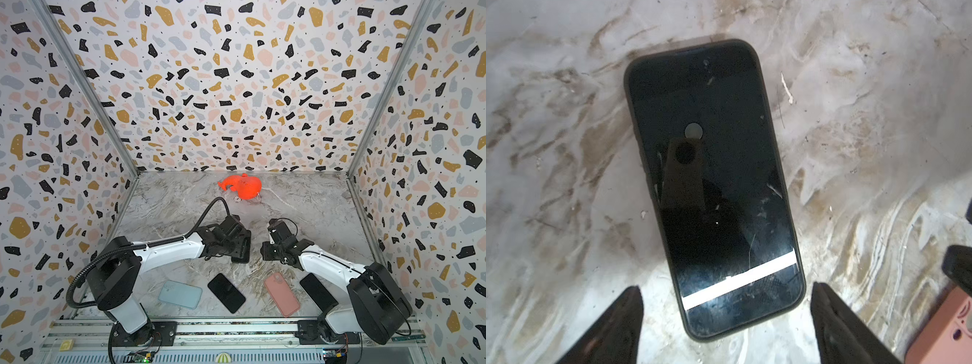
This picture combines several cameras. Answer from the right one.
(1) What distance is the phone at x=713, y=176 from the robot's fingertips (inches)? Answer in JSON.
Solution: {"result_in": 2.4}
